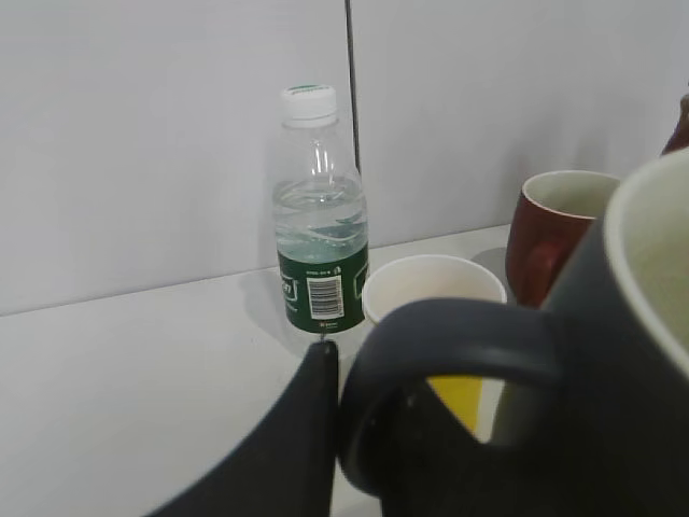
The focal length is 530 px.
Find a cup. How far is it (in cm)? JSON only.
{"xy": [561, 201], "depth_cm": 38.5}
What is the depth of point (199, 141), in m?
0.395
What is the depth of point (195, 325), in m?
0.390
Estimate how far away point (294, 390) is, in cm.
9.4
